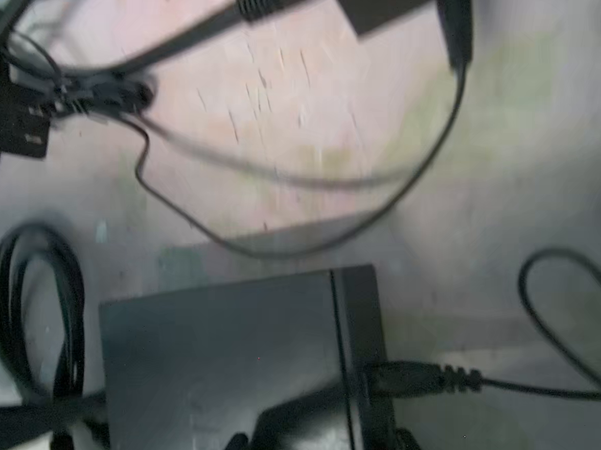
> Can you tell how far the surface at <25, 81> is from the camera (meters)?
0.215
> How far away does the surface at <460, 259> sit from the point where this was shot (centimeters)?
9.1
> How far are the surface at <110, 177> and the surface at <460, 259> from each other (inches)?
6.3
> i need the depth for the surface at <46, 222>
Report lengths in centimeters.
20.3
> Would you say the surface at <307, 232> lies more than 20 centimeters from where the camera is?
No.
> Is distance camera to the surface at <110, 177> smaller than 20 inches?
Yes.
